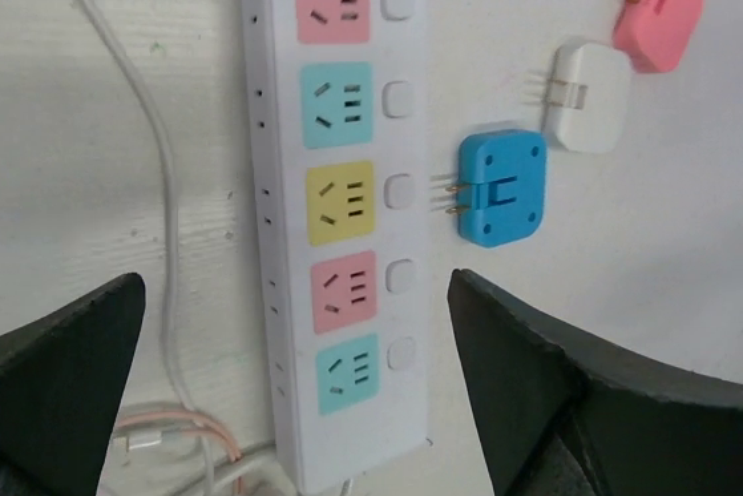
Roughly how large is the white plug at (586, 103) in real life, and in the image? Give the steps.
True size ≈ 6.3 cm
Edges: (577, 150), (599, 45)
Size in the image = √((599 − 577)² + (150 − 45)²) = 107 px
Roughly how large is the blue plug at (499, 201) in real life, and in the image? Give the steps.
True size ≈ 6.5 cm
Edges: (497, 244), (503, 130)
Size in the image = √((503 − 497)² + (244 − 130)²) = 114 px
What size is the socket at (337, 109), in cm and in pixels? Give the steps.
True size ≈ 3.3 cm
Edges: (335, 64), (339, 145)
Size in the image = √((339 − 335)² + (145 − 64)²) = 81 px
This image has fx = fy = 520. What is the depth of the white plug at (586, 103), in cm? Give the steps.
Depth = focal length × true size / size in the image = 520 × 6.3 / 107 = 30.6 cm
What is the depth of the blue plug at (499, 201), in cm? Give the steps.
Depth = focal length × true size / size in the image = 520 × 6.5 / 114 = 29.6 cm
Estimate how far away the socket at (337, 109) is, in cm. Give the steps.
Depth = focal length × true size / size in the image = 520 × 3.3 / 81 = 21.2 cm
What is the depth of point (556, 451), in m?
0.08
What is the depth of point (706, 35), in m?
0.38
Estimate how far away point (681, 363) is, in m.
0.47
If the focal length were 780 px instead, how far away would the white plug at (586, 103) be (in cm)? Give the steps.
Depth = focal length × true size / size in the image = 780 × 6.3 / 107 = 45.9 cm
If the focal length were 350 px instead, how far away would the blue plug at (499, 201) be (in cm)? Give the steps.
Depth = focal length × true size / size in the image = 350 × 6.5 / 114 = 20.0 cm
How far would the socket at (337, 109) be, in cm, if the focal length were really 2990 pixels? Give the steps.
Depth = focal length × true size / size in the image = 2990 × 3.3 / 81 = 121.8 cm
